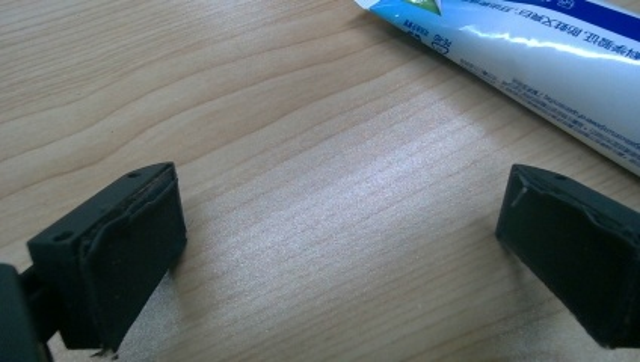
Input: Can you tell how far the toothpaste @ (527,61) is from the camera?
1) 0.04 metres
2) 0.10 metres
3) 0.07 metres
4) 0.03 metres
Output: 2) 0.10 metres
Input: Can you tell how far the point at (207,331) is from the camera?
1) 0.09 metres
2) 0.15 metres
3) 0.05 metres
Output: 1) 0.09 metres
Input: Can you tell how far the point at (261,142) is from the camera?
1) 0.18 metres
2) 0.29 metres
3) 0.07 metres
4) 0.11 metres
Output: 4) 0.11 metres
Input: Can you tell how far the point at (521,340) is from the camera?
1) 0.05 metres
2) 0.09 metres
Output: 2) 0.09 metres
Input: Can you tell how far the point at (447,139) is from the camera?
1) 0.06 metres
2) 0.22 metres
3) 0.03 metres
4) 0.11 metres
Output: 4) 0.11 metres
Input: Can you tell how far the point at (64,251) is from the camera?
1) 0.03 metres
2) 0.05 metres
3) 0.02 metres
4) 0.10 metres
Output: 2) 0.05 metres
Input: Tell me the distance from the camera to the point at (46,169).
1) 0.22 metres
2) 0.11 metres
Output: 2) 0.11 metres
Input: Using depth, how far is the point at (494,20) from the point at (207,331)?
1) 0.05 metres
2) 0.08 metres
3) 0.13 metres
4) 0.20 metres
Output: 3) 0.13 metres
